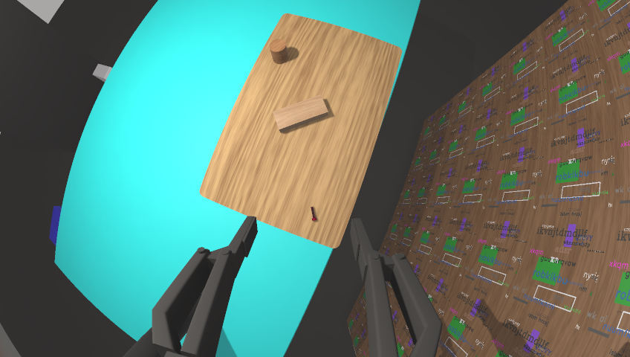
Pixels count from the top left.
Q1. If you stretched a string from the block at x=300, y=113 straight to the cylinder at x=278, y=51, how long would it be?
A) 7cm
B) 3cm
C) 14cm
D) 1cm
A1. C)

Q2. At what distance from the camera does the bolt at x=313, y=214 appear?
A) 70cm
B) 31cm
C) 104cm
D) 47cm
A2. D)

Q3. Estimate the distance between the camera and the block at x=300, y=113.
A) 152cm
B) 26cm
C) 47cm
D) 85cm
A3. C)

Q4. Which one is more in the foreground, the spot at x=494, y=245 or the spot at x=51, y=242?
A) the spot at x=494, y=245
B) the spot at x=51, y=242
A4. A)

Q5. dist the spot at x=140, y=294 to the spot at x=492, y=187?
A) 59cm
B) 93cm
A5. B)

